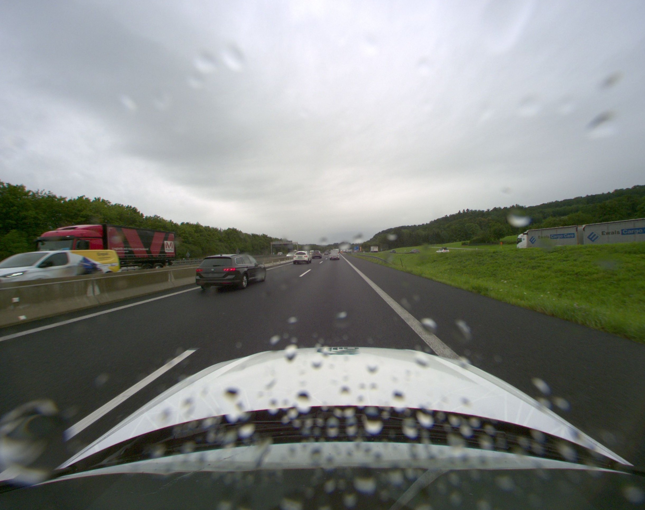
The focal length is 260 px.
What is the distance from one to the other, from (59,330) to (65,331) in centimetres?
17

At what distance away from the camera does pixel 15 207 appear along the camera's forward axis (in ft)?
135

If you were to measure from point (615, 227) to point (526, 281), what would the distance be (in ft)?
101

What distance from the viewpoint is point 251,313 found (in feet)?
21.4

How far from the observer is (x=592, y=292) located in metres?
8.15

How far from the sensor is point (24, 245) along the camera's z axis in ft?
126

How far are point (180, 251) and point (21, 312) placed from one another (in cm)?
2134

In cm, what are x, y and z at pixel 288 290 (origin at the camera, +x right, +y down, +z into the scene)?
(-133, 137, 1016)

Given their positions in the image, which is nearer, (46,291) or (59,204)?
(46,291)

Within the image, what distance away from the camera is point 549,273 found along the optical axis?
11.0m

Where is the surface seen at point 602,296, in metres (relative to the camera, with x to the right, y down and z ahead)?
(8.67, 1.28, 7.54)

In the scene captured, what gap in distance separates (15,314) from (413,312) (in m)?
9.04

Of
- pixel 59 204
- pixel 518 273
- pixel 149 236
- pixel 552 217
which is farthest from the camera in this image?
pixel 552 217

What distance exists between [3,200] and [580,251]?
71451 millimetres

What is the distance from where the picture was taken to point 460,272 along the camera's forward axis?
16.9 metres

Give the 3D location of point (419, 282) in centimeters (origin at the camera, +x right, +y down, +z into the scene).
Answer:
(457, 126, 1185)

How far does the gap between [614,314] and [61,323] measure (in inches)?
490

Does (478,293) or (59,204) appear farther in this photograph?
(59,204)

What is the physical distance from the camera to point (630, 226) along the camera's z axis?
27027 millimetres

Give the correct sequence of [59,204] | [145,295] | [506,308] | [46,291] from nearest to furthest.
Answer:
[506,308] < [46,291] < [145,295] < [59,204]

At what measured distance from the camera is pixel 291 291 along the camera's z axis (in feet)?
33.1

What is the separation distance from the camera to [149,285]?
33.6 feet

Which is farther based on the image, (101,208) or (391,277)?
(101,208)
